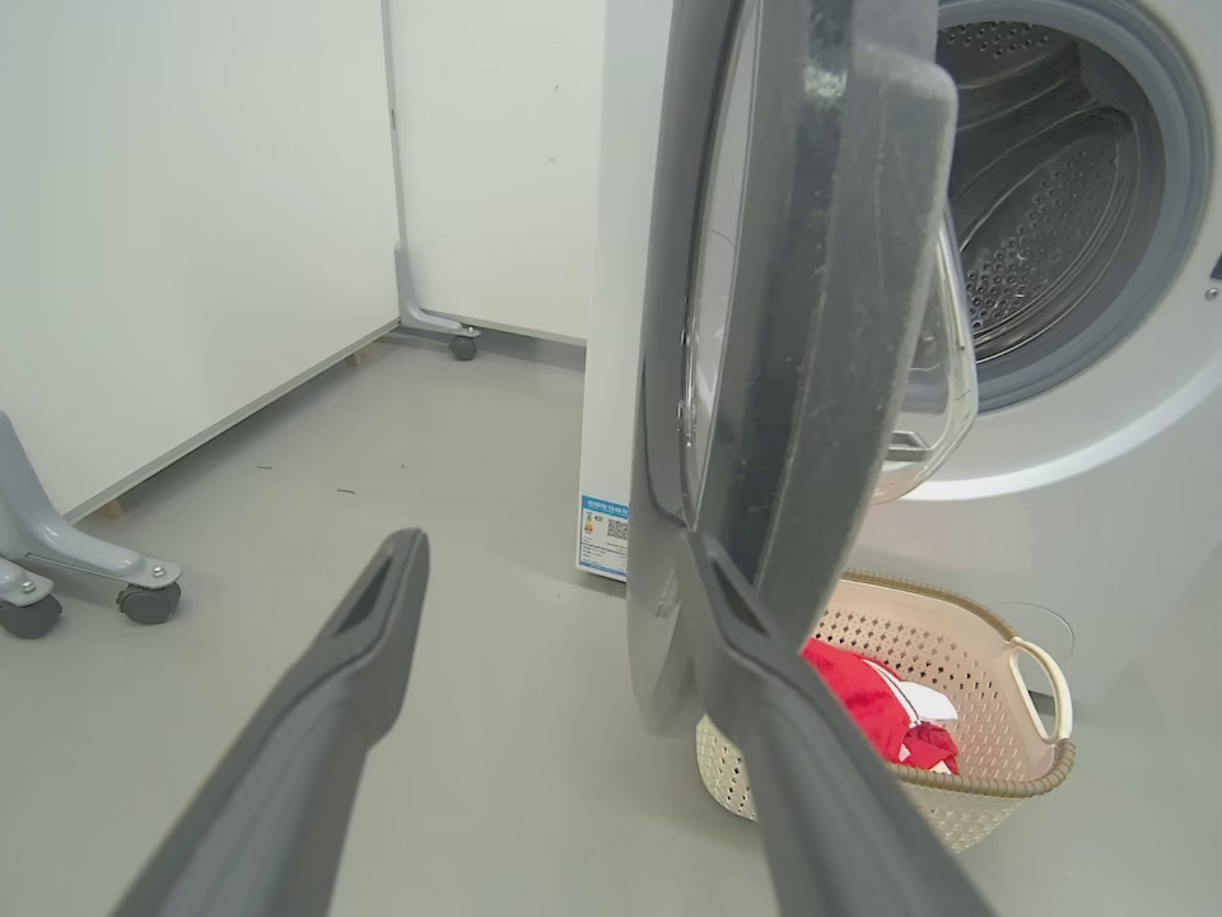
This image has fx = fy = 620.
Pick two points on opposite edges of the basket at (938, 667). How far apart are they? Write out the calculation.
True span ≈ 21.8 cm
Opposite edges: (875, 577), (1029, 798)
Span in pixels = √((1029 - 875)² + (798 - 577)²) = 269 px
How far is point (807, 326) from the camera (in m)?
0.119
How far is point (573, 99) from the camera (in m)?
1.003
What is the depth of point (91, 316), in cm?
73.8
